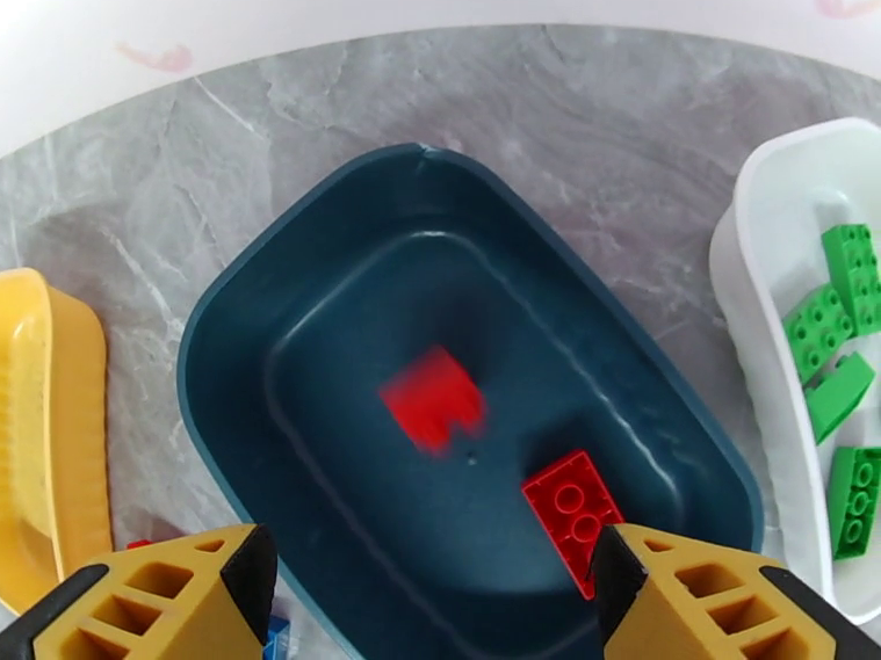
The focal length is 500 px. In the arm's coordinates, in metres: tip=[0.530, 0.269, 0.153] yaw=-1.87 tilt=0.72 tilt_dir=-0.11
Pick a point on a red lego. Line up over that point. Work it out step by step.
Red lego: at (572, 503)
Going straight down, the gripper lands at: (481, 479)
Gap right in the picture ≈ 0.041 m
Gap up in the picture ≈ -0.010 m
Picture right, in the arm's axes = (cos(yaw), sin(yaw)) = (cos(-1.87), sin(-1.87)) = (-0.295, -0.956)
Picture up, in the arm's axes = (-sin(yaw), cos(yaw)) = (0.956, -0.295)
Move = gap right × picture right + gap up × picture up = 0.041 × (-0.295, -0.956) + (-0.010) × (0.956, -0.295) = (-0.022, -0.036) m
New position = tip + move = (0.530, 0.269) + (-0.022, -0.036) = (0.508, 0.233) m
Length of the move = √((-0.022)² + (-0.036)²) = 0.042 m
Lined up to begin with (within 0.02 m)? 0.042 ≥ 0.02, so no
